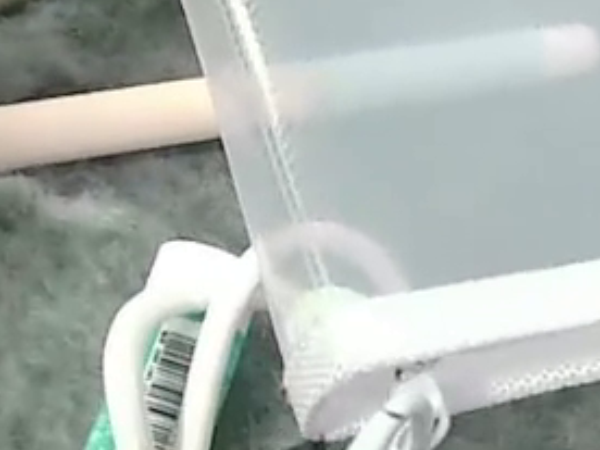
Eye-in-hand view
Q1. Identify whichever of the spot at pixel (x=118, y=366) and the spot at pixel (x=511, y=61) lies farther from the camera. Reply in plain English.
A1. Of the spot at pixel (x=118, y=366) and the spot at pixel (x=511, y=61), the camera is farther from the spot at pixel (x=511, y=61).

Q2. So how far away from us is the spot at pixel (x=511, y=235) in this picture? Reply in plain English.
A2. The range from the camera to the spot at pixel (x=511, y=235) is 0.195 m.

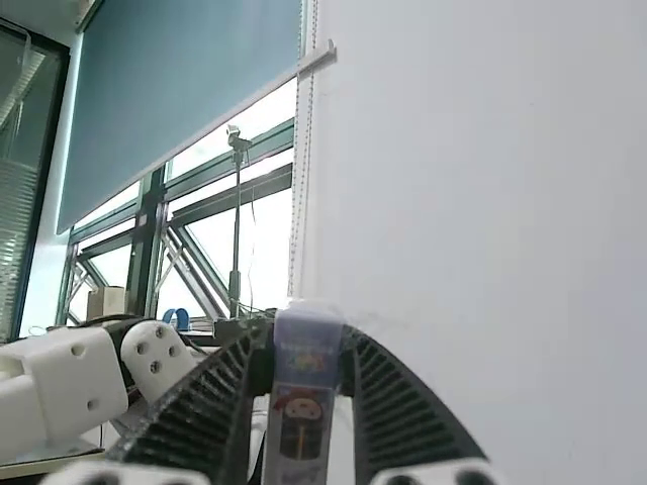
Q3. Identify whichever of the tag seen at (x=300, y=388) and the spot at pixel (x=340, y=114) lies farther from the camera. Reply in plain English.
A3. Of the tag seen at (x=300, y=388) and the spot at pixel (x=340, y=114), the camera is farther from the spot at pixel (x=340, y=114).

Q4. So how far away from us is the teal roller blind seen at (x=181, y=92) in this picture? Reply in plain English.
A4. The range from the camera to the teal roller blind seen at (x=181, y=92) is 1.506 m.

